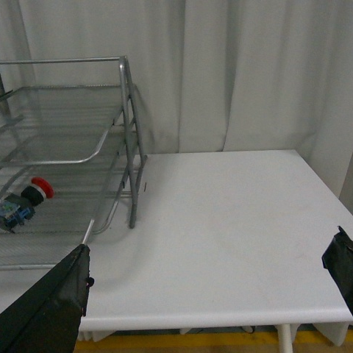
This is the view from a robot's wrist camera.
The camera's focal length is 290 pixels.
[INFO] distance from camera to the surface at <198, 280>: 0.410 m
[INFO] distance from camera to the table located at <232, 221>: 0.521 m
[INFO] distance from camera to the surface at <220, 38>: 0.609 m
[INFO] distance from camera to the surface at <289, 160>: 0.709 m
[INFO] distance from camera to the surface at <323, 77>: 0.661 m
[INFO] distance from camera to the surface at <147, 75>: 0.646 m
